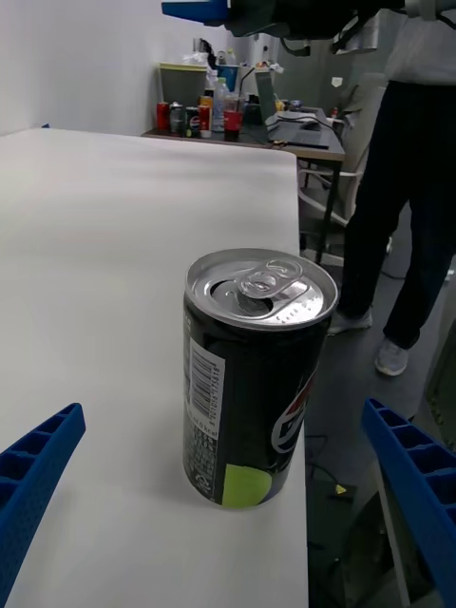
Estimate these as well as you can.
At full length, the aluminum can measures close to 11.2 centimetres.
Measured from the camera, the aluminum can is 11.9 centimetres away.
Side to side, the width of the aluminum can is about 4.8 centimetres.
